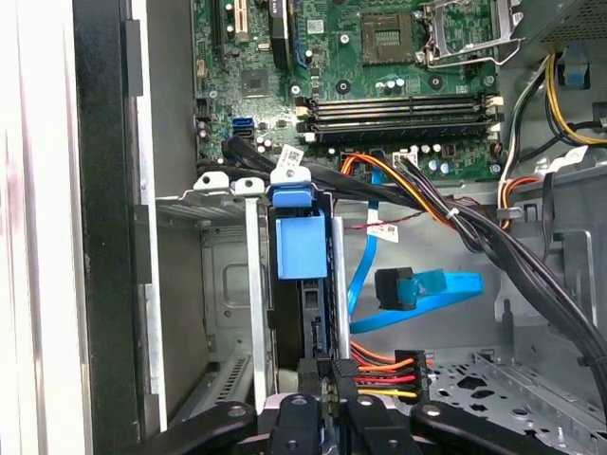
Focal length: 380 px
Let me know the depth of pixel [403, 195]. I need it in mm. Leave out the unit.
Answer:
255
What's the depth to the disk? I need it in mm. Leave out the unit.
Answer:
162
